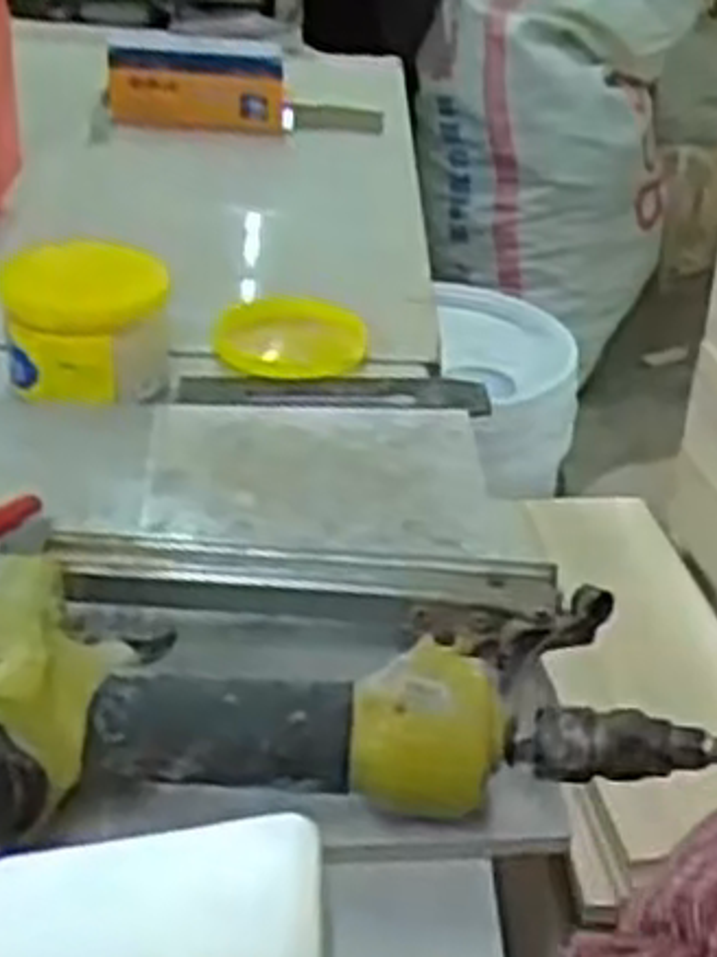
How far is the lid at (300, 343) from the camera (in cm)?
79.8
